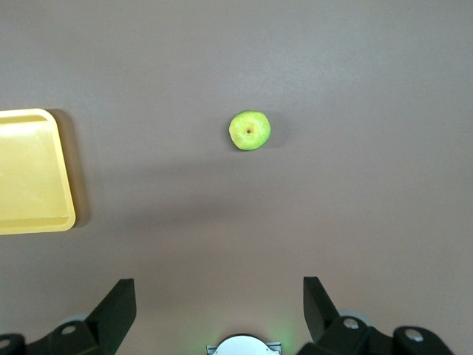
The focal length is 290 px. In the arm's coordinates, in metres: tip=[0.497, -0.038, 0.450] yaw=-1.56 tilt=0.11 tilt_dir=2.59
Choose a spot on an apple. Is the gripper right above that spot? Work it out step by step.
Apple: pixel (250, 127)
Spot straight below the gripper: (243, 162)
Error right in the image ≈ 0.015 m
Error up in the image ≈ 0.075 m
Image right, in the arm's axes = (cos(yaw), sin(yaw)) = (cos(-1.56), sin(-1.56)) = (0.011, -1.000)
Image up, in the arm's axes = (-sin(yaw), cos(yaw)) = (1.000, 0.011)
Move = error right × image right + error up × image up = 0.015 × (0.011, -1.000) + 0.075 × (1.000, 0.011) = (0.075, -0.014) m
Goal = tip + move = (0.497, -0.038) + (0.075, -0.014) = (0.572, -0.052) m
Length of the move = √(0.075² + (-0.014)²) = 0.076 m
Lined up (within 0.02 m)? 0.076 ≥ 0.02, so no
